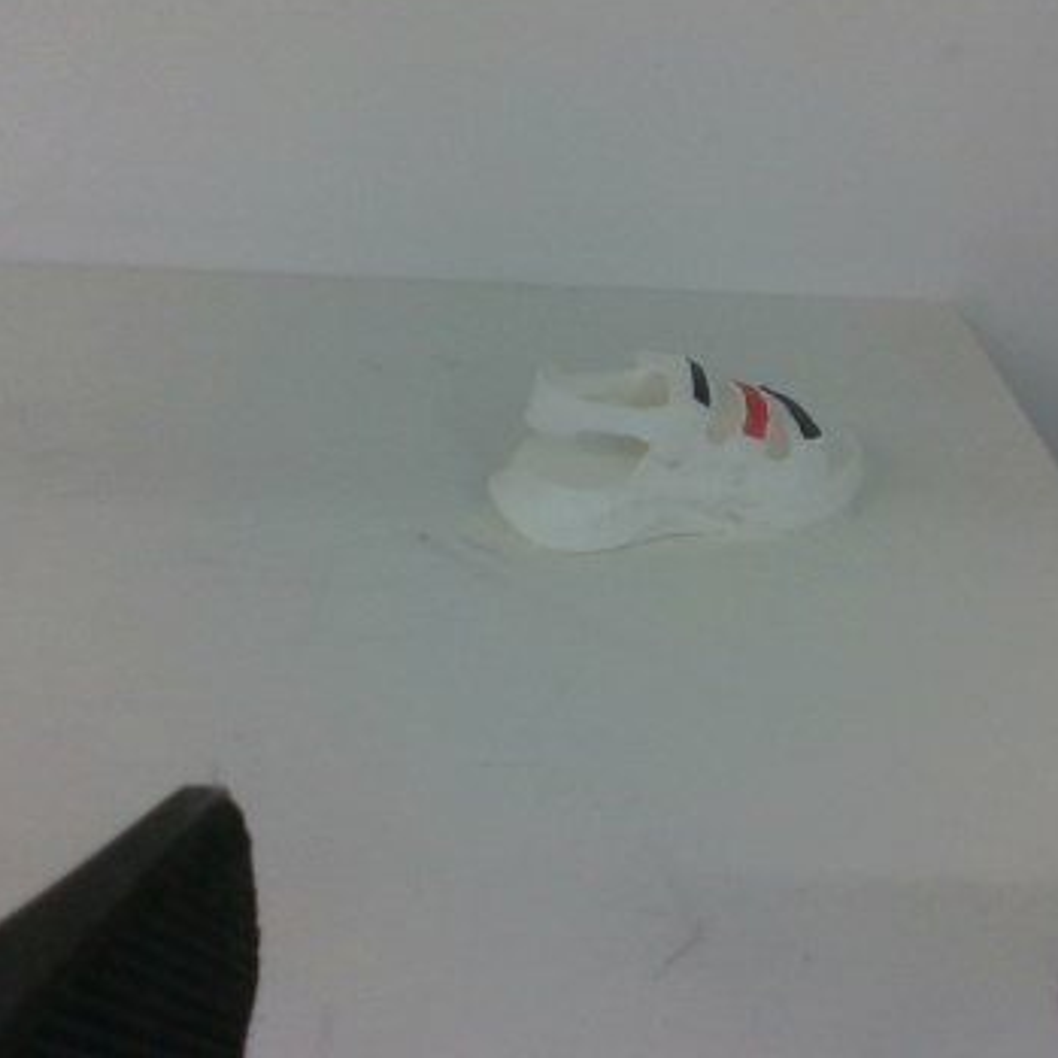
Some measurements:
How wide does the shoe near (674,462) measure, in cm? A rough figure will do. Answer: 6
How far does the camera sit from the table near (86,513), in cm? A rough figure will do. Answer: 45
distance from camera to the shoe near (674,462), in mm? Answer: 451
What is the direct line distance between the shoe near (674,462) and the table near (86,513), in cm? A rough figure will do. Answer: 19
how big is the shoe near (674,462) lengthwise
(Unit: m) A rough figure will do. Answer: 0.11
